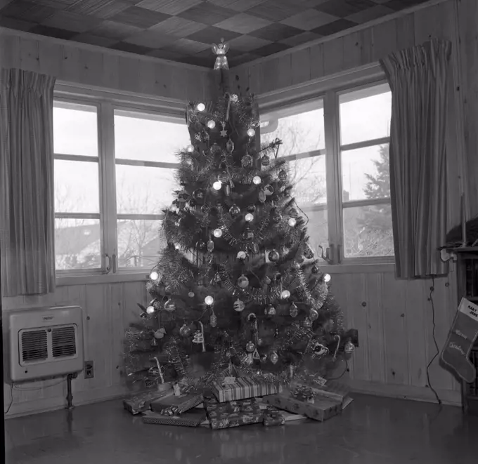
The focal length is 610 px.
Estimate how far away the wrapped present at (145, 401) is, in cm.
367.6
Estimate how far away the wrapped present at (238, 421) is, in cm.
321.5
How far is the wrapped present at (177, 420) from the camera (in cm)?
331.8
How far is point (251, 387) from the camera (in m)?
3.49
